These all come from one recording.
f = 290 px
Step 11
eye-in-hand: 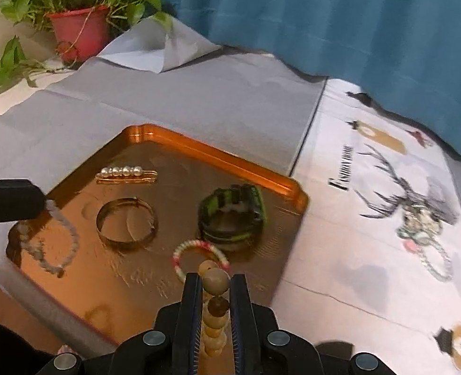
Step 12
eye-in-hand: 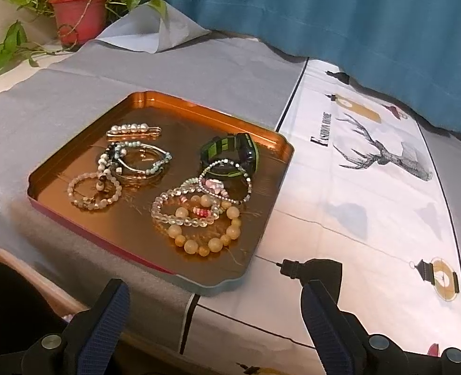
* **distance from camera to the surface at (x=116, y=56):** 57.3 cm.
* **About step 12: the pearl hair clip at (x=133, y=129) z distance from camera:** 36.5 cm.
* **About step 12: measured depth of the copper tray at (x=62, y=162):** 30.9 cm.
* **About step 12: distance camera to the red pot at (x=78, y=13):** 51.0 cm.
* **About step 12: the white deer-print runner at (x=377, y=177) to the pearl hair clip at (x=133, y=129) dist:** 35.9 cm.
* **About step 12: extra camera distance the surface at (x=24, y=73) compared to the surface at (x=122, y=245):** 23.8 cm.
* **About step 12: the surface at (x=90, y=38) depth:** 58.3 cm.
